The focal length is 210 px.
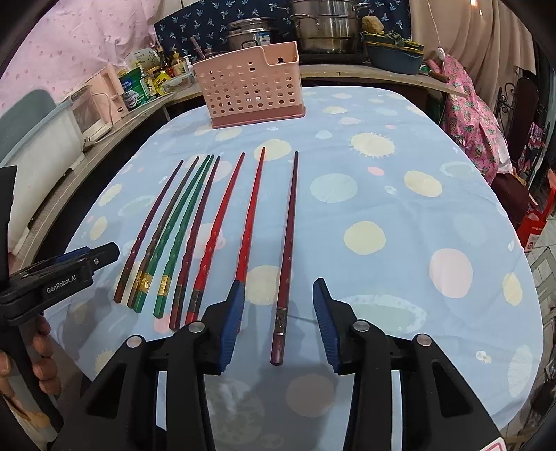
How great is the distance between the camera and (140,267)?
189 mm

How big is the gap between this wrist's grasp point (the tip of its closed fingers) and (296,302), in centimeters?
2.4

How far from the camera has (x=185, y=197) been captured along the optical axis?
0.811 ft

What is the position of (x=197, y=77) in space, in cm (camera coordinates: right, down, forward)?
(-15.2, -28.7, 30.0)

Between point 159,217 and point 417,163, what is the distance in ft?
1.071

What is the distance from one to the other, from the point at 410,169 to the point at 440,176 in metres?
0.041

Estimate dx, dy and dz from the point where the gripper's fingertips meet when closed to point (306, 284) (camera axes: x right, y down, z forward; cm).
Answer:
(1.9, 0.1, 2.5)

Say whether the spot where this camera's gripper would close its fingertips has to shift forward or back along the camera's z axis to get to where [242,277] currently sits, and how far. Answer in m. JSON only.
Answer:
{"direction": "forward", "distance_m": 0.036}

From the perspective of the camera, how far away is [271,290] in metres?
0.156

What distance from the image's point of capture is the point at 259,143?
0.979 feet

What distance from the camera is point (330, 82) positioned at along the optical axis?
54.6 centimetres

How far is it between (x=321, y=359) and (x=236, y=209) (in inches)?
6.31

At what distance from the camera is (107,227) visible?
0.250 metres

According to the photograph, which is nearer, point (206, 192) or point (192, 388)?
point (192, 388)

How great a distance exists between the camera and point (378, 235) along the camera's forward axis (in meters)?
0.167

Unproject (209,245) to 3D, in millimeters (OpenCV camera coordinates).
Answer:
(-64, 11, 191)

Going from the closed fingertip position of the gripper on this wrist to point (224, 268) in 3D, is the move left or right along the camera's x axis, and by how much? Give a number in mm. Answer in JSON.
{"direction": "left", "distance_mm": 47}

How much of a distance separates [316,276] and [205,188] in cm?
17.2

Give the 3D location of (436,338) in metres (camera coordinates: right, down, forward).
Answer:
(0.108, 0.073, 0.106)

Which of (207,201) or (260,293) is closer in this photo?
(260,293)

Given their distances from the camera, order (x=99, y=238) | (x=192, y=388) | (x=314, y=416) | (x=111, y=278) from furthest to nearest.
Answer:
1. (x=99, y=238)
2. (x=111, y=278)
3. (x=314, y=416)
4. (x=192, y=388)

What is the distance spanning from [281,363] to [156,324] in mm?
110

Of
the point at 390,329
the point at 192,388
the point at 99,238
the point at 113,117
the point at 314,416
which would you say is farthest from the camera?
the point at 113,117

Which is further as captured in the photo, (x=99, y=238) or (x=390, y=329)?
(x=99, y=238)

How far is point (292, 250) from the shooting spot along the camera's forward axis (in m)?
0.175

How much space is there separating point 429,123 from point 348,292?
0.371m

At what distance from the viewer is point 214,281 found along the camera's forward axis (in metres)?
0.169
